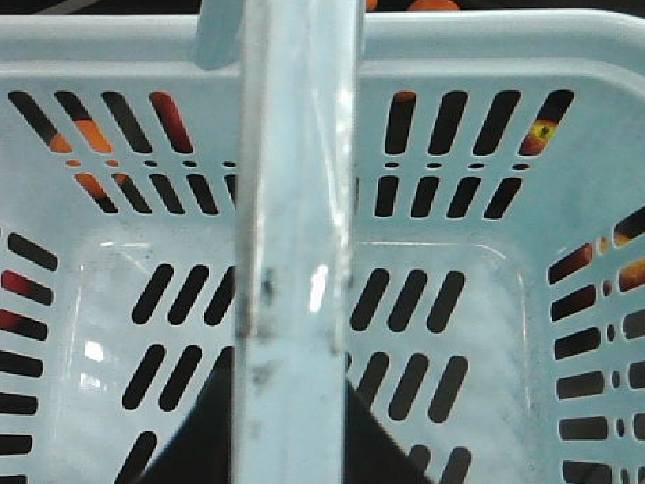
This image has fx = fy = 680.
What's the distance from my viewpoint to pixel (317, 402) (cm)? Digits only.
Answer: 8.4
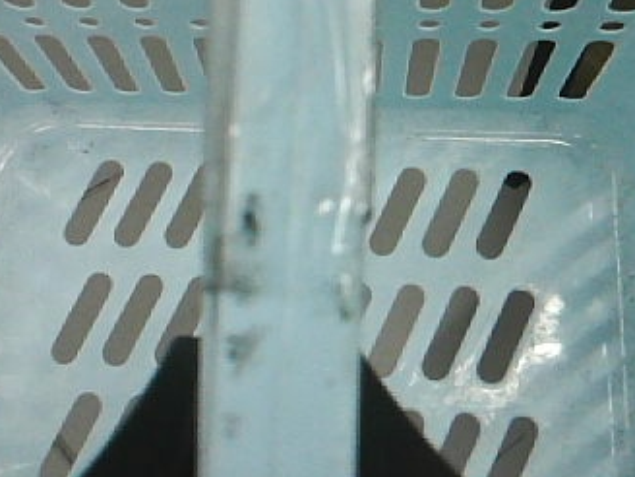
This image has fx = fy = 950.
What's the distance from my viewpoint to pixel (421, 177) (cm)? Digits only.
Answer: 33.1
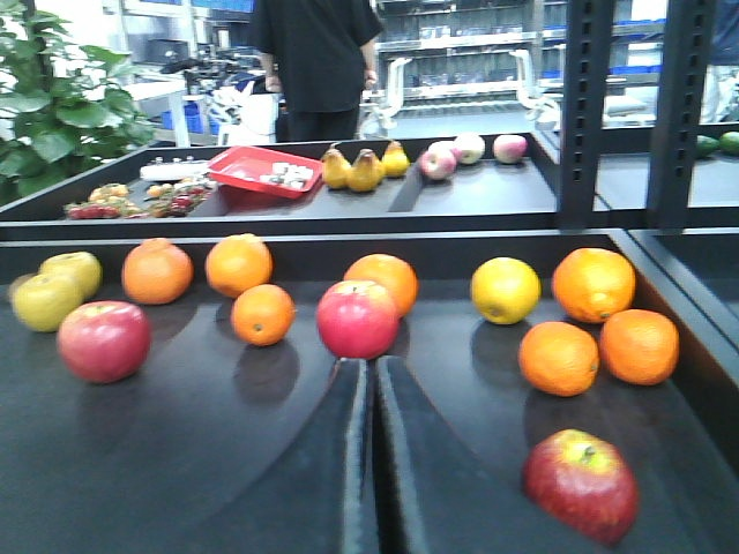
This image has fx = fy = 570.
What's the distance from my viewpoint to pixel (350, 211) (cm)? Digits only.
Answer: 121.6
